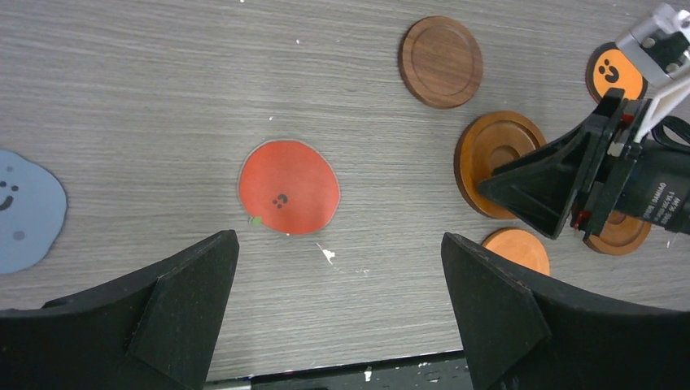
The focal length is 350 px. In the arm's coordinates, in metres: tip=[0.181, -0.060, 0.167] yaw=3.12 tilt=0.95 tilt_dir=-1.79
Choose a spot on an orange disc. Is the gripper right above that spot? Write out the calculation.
Orange disc: pixel (288, 190)
Spot straight below the gripper: (291, 226)
Gap right in the image ≈ -0.003 m
Gap up in the image ≈ 0.031 m
Image right, in the arm's axes = (cos(yaw), sin(yaw)) = (cos(3.12), sin(3.12)) = (-1.000, 0.022)
Image up, in the arm's axes = (-sin(yaw), cos(yaw)) = (-0.022, -1.000)
Move = gap right × image right + gap up × image up = -0.003 × (-1.000, 0.022) + 0.031 × (-0.022, -1.000) = (0.002, -0.031) m
Target = tip + move = (0.181, -0.060) + (0.002, -0.031) = (0.183, -0.091) m
Length of the move = √(0.002² + (-0.031)²) = 0.031 m
Lined up (within 0.02 m)? 0.031 ≥ 0.02, so no
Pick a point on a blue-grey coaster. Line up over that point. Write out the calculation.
Blue-grey coaster: pixel (32, 191)
Spot straight below the gripper: (291, 226)
Gap right in the image ≈ -0.187 m
Gap up in the image ≈ 0.026 m
Image right, in the arm's axes = (cos(yaw), sin(yaw)) = (cos(3.12), sin(3.12)) = (-1.000, 0.022)
Image up, in the arm's axes = (-sin(yaw), cos(yaw)) = (-0.022, -1.000)
Move = gap right × image right + gap up × image up = -0.187 × (-1.000, 0.022) + 0.026 × (-0.022, -1.000) = (0.186, -0.030) m
Target = tip + move = (0.181, -0.060) + (0.186, -0.030) = (0.367, -0.090) m
Length of the move = √(0.186² + (-0.030)²) = 0.188 m
Lined up to begin with (within 0.02 m)? 0.188 ≥ 0.02, so no
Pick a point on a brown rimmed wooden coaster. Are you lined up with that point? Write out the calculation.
Brown rimmed wooden coaster: pixel (624, 235)
Spot straight below the gripper: (291, 226)
Gap right in the image ≈ 0.373 m
Gap up in the image ≈ -0.012 m
Image right, in the arm's axes = (cos(yaw), sin(yaw)) = (cos(3.12), sin(3.12)) = (-1.000, 0.022)
Image up, in the arm's axes = (-sin(yaw), cos(yaw)) = (-0.022, -1.000)
Move = gap right × image right + gap up × image up = 0.373 × (-1.000, 0.022) + (-0.012) × (-0.022, -1.000) = (-0.373, 0.020) m
Target = tip + move = (0.181, -0.060) + (-0.373, 0.020) = (-0.192, -0.040) m
Length of the move = √((-0.373)² + 0.020²) = 0.374 m
Lined up (within 0.02 m)? 0.374 ≥ 0.02, so no
